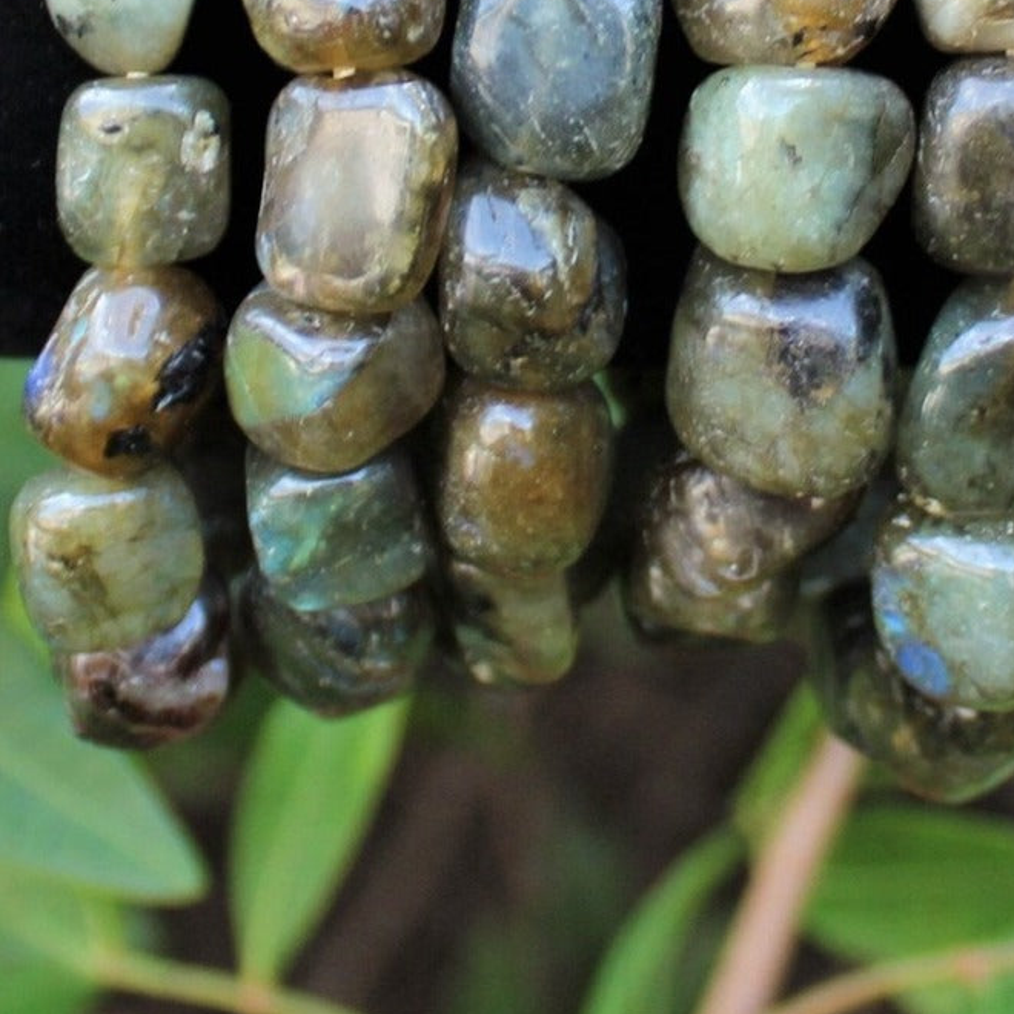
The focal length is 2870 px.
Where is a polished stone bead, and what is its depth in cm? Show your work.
Pixel: (784, 375)
Endpoints: (685, 281), (879, 466)
Size in the image = sqrt((879 - 685)**2 + (466 - 281)**2) = 268 px
Real size ~ 1.9 cm
Distance from the camera = focal length * real size / size in the image = 2870 * 1.9 / 268 = 20.3 cm
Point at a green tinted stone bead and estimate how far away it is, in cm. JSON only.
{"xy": [558, 56], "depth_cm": 19.4}
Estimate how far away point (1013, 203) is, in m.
0.20
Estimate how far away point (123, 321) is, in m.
0.20
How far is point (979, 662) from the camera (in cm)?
20.7
